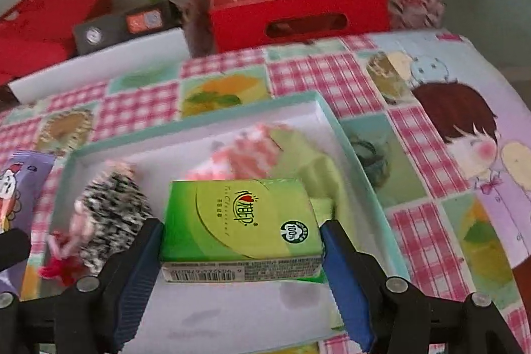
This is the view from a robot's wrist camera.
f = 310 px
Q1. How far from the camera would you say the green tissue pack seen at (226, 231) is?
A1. 11.2 cm

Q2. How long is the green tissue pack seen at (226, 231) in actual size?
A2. 5.9 cm

